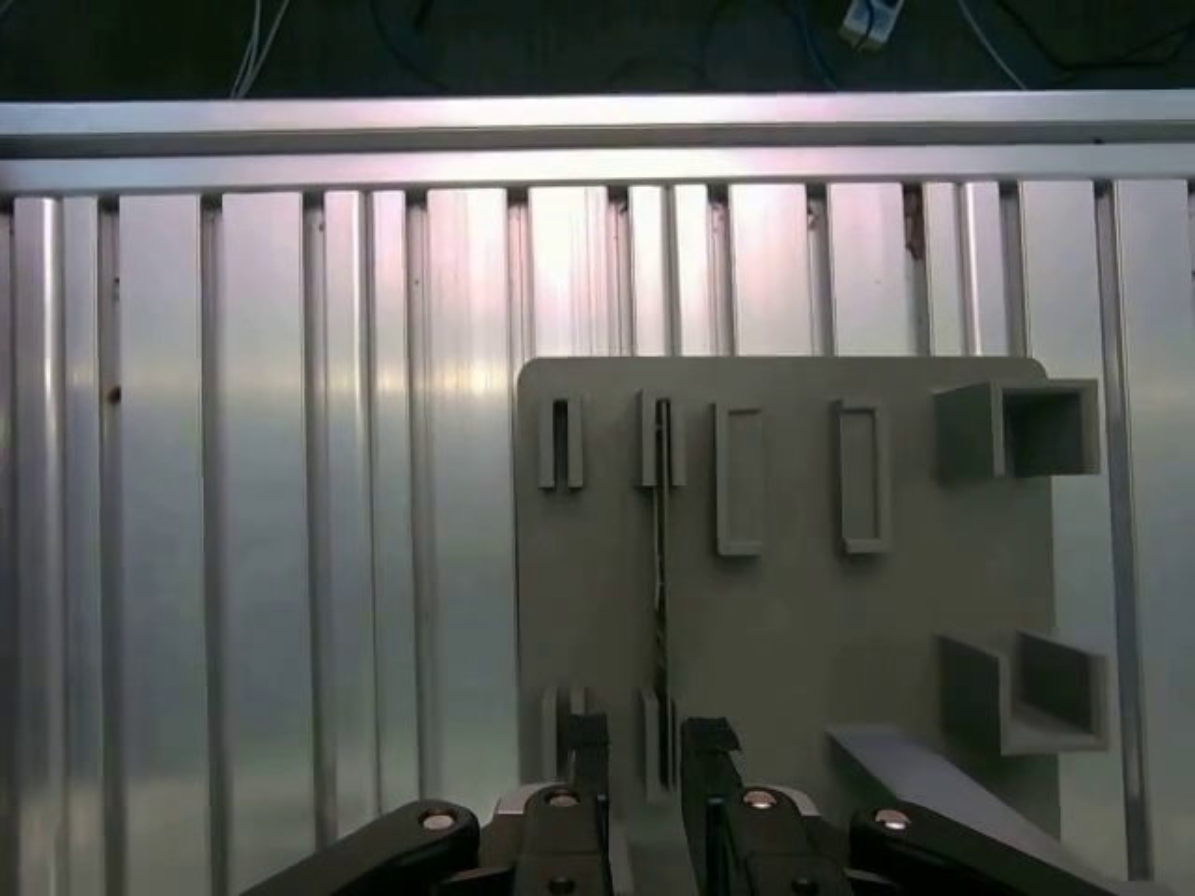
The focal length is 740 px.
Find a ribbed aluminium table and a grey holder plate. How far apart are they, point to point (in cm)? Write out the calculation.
Ribbed aluminium table: at (282, 469), depth ≈ 28.4 cm
Grey holder plate: at (785, 637), depth ≈ 28.0 cm
Offset in the image plane ≈ 20.2 cm
Depth offset = 28.4 − 28.0 = 0.4 cm
Distance = √(offset in the image plane² + depth offset²) = √(20.2² + 0.4²) = 20.2 cm
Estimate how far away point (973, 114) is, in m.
0.30
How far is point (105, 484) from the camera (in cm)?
28.3
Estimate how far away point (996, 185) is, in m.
0.30
